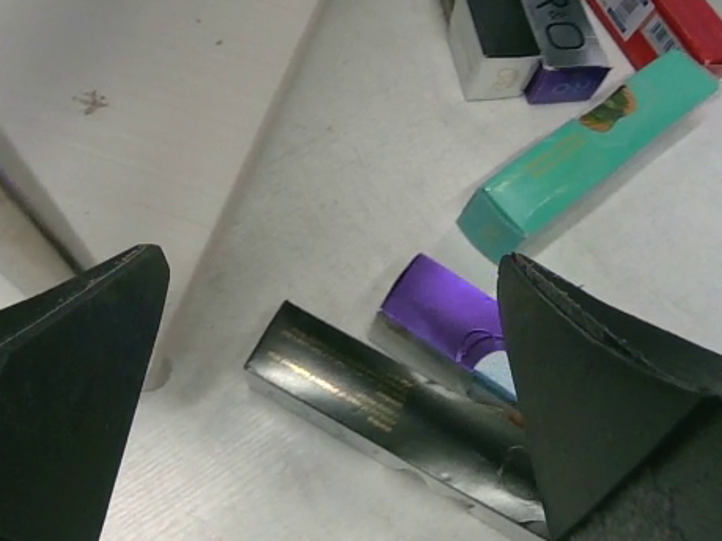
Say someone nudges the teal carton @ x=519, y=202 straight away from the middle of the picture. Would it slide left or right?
right
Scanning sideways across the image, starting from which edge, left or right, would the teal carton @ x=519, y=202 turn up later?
left
